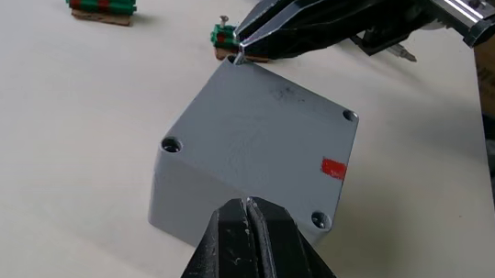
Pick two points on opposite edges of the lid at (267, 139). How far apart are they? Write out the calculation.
Real size ≈ 7.2 cm
Edge pixels: (192, 101), (343, 177)
Apparent size = √((343 - 192)² + (177 - 101)²) = 169 px
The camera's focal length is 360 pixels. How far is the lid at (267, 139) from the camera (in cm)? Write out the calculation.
Depth = focal length · real size / apparent size = 360 · 7.2 / 169 = 15.3 cm
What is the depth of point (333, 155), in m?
0.158
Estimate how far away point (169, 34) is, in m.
0.273
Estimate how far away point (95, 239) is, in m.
0.167
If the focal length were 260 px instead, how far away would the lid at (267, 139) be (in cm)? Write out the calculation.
Depth = focal length · real size / apparent size = 260 · 7.2 / 169 = 11.1 cm
